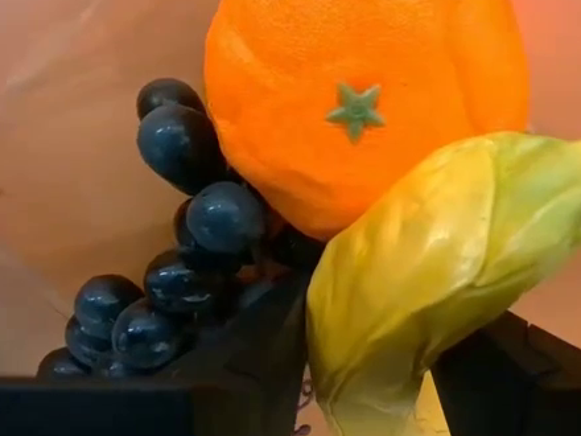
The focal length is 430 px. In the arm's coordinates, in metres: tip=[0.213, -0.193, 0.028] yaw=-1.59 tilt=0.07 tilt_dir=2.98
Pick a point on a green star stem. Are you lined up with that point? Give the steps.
Green star stem: pixel (355, 109)
Where the gripper would land: (366, 286)
Gap right in the image: about -0.005 m
Gap up in the image: about 0.047 m
Image right, in the arm's axes = (cos(yaw), sin(yaw)) = (cos(-1.59), sin(-1.59)) = (-0.019, -1.000)
Image up, in the arm's axes = (-sin(yaw), cos(yaw)) = (1.000, -0.019)
Move = gap right * image right + gap up * image up = -0.005 * (-0.019, -1.000) + 0.047 * (1.000, -0.019) = (0.047, 0.004) m
New position = tip + move = (0.213, -0.193) + (0.047, 0.004) = (0.260, -0.189) m
Length of the move = sqrt(0.047^2 + 0.004^2) = 0.047 m
Lined up (within 0.02 m)? 0.047 >= 0.02, so no
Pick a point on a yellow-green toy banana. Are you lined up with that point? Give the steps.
Yellow-green toy banana: pixel (456, 255)
Where the gripper would land: (366, 286)
Gap right in the image: about 0.009 m
Gap up in the image: about 0.030 m
Image right, in the arm's axes = (cos(yaw), sin(yaw)) = (cos(-1.59), sin(-1.59)) = (-0.019, -1.000)
Image up, in the arm's axes = (-sin(yaw), cos(yaw)) = (1.000, -0.019)
Move = gap right * image right + gap up * image up = 0.009 * (-0.019, -1.000) + 0.030 * (1.000, -0.019) = (0.030, -0.010) m
New position = tip + move = (0.213, -0.193) + (0.030, -0.010) = (0.243, -0.203) m
Length of the move = sqrt(0.030^2 + (-0.010)^2) = 0.032 m
Lined up (within 0.02 m)? 0.032 >= 0.02, so no
